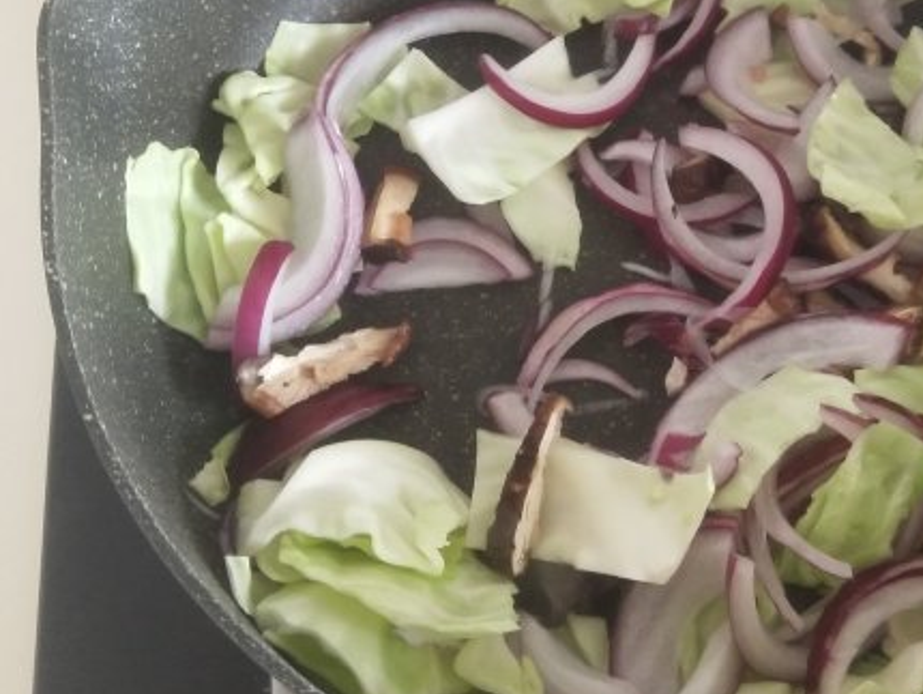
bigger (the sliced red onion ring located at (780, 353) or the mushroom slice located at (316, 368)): the sliced red onion ring
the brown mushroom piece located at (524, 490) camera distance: 20 inches
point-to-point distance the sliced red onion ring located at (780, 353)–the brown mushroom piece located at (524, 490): 3 inches
